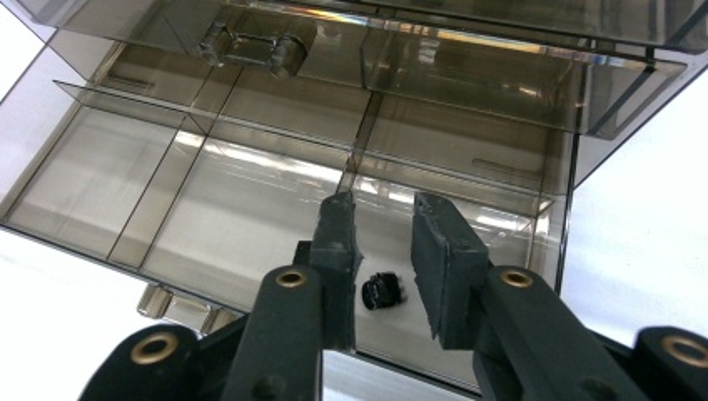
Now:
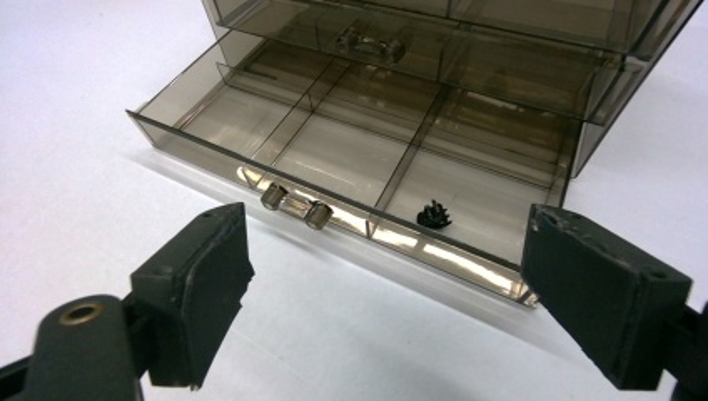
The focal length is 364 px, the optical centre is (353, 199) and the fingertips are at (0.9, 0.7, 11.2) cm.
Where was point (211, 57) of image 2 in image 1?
[45, 70]
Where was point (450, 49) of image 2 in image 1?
[371, 45]
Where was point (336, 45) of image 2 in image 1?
[200, 55]
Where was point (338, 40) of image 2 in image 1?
[201, 48]
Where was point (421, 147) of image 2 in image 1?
[359, 174]
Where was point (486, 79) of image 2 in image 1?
[429, 81]
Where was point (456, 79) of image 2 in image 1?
[388, 84]
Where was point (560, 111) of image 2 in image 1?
[541, 121]
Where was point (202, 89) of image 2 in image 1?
[51, 116]
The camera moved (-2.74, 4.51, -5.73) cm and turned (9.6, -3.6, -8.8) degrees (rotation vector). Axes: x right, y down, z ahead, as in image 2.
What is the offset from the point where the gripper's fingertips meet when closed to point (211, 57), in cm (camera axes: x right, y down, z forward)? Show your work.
Same point in image 1: (45, 70)
Lens distortion: small
Corrected for the turn = (45, 70) rotated by (-9.6, 3.6, 8.8) degrees = (113, 101)
Parallax in x = 113 - 211 = -98 px
Pixels from centre = 113 - 353 = -240 px
Depth = (focal length × move right - pixels from centre × move ahead) / parallax = (364 × (-2.74) - (-240) × (-5.73)) / (-98) = (-997.36 - 1375.2) / (-98) = -2372.56 / (-98) = 24.2 cm
Right of the camera ≈ -9.6 cm
Down from the camera ≈ -9.6 cm
Offset = (right, down, depth) - fingertips = (-9.6, -9.6, 24.2) - (0.9, 0.7, 11.2) = (-10.5, -10.3, 13.0) cm
Between the fingers? no
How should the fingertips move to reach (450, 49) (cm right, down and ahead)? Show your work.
Same point in image 1: (371, 45)
Lens distortion: small
Corrected for the turn = (371, 45) rotated by (-9.6, 3.6, 8.8) degrees = (410, 118)
Parallax in y = 118 - 49 = 69 px
Pixels from centre = 118 - 199 = -81 px
Depth = (focal length × move down - pixels from centre × move ahead) / parallax = (364 × 4.51 - (-81) × (-5.73)) / 69 = (1641.64 - 464.13) / 69 = 1177.51 / 69 = 17.1 cm
Right of the camera = (x - centre x) × depth / focal length = (450 - 353) × 17.1 / 364 = 4.6 cm
Down from the camera = (y - centre y) × depth / focal length = (49 - 199) × 17.1 / 364 = -7.0 cm
Offset = (right, down, depth) - fingertips = (4.6, -7.0, 17.1) - (0.9, 0.7, 11.2) = (3.7, -7.7, 5.9) cm
Between the fingers? no
